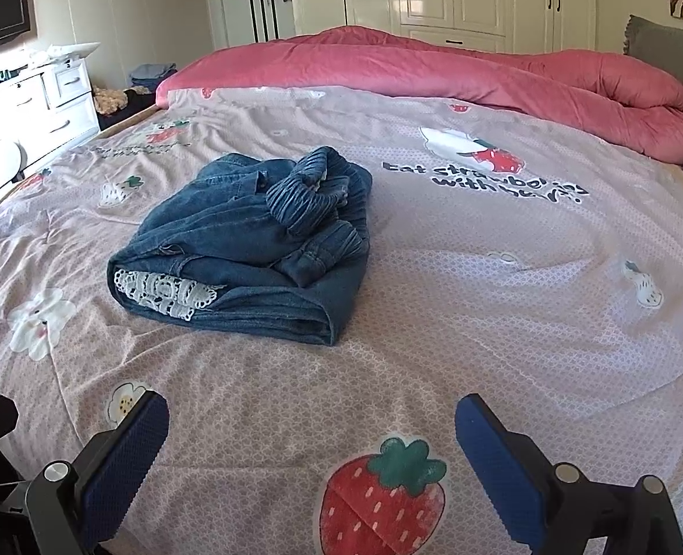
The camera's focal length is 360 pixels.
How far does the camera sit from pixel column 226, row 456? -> Estimated at 15.6 cm.
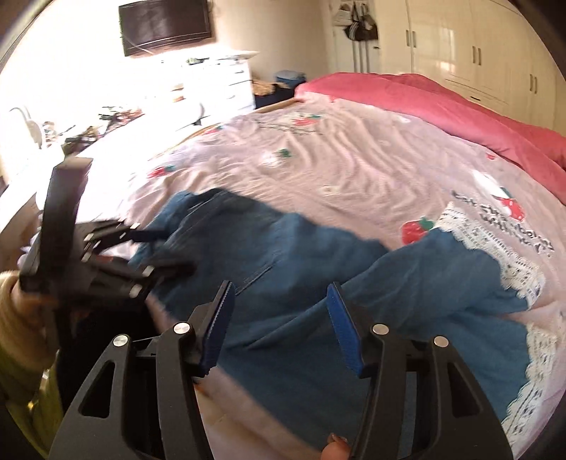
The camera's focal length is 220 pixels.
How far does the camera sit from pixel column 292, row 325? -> Estimated at 16.3 cm.
